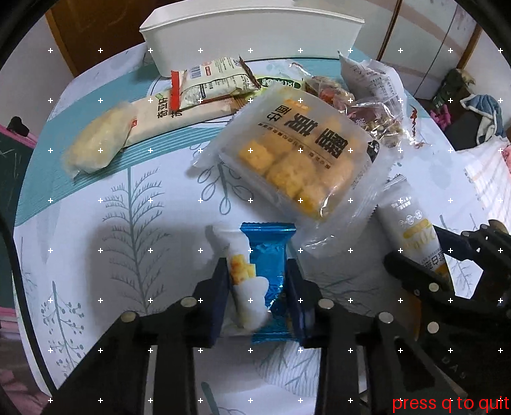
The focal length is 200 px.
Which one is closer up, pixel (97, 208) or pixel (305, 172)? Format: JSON {"value": "pixel (305, 172)"}
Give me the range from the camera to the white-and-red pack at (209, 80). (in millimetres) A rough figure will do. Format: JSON {"value_mm": 163}
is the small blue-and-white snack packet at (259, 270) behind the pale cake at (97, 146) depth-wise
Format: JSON {"value": false}
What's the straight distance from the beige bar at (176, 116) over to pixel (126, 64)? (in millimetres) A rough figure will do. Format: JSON {"value_mm": 280}
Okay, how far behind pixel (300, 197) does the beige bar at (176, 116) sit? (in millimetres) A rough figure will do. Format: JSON {"value_mm": 58}
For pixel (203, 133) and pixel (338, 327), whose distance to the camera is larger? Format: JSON {"value": "pixel (203, 133)"}
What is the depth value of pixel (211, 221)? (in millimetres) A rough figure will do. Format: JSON {"value_mm": 140}
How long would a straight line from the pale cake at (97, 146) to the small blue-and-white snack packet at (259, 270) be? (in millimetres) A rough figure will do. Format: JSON {"value_mm": 161}
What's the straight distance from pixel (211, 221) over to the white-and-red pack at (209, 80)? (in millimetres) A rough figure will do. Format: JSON {"value_mm": 135}
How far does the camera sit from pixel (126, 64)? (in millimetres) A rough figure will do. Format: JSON {"value_mm": 260}
